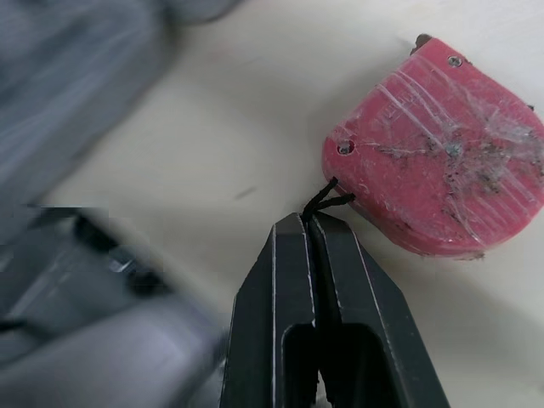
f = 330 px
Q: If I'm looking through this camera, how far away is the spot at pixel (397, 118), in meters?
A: 0.091 m.
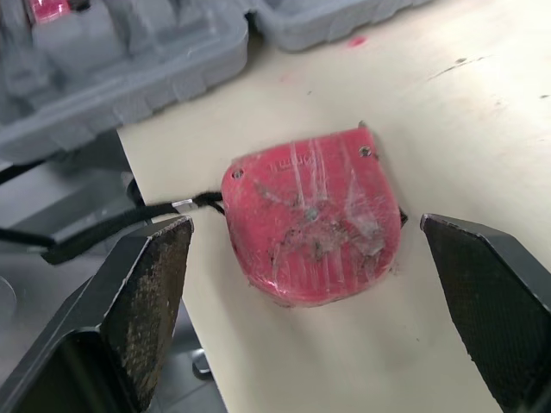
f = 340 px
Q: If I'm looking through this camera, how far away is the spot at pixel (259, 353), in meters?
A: 0.108 m.
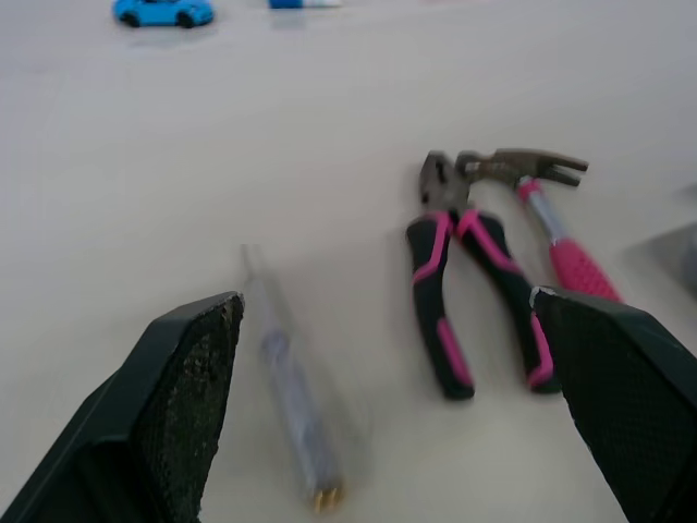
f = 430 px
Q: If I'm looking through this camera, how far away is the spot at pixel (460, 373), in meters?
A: 0.162 m.
